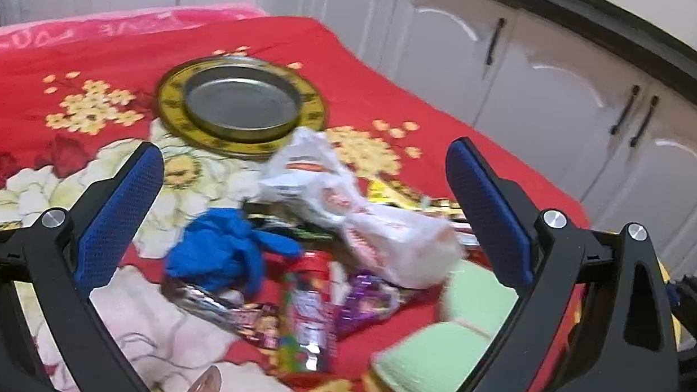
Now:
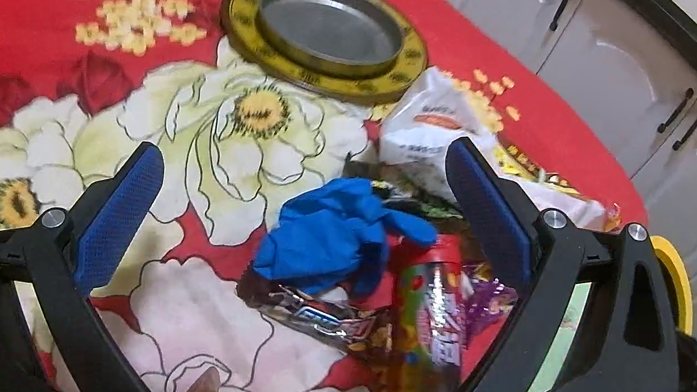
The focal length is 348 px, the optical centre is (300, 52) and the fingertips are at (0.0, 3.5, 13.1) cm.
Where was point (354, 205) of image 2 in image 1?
[226, 225]
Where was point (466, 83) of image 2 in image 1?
[366, 133]
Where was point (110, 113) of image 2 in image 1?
[74, 176]
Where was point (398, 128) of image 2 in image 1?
[275, 174]
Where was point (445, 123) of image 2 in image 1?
[313, 168]
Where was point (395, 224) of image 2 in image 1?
[260, 240]
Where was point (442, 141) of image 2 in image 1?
[305, 181]
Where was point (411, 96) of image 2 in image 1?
[281, 150]
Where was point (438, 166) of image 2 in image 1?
[306, 200]
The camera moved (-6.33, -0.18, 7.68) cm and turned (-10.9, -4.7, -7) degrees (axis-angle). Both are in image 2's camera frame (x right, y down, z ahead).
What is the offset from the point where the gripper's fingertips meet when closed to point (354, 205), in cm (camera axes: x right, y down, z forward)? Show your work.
Same point in image 1: (226, 225)
Lens distortion: too large to triangulate
Estimated depth ≈ 13.9 cm
Right of the camera ≈ 2.3 cm
Down from the camera ≈ 6.7 cm
From the fingertips = (right, down, depth) − fingertips = (2.3, 6.7, 13.9) − (0.0, 3.5, 13.1) = (2.3, 3.2, 0.8) cm
Would the fingertips close on that exact spot? no
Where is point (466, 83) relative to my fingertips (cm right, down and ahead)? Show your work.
Same point in image 1: (366, 133)
Lens distortion: too large to triangulate
Estimated depth ≈ 31.0 cm
Right of the camera ≈ 16.1 cm
Down from the camera ≈ 3.1 cm
From the fingertips = (right, down, depth) − fingertips = (16.1, 3.1, 31.0) − (0.0, 3.5, 13.1) = (16.1, -0.4, 17.9) cm
Would the fingertips close on that exact spot? no
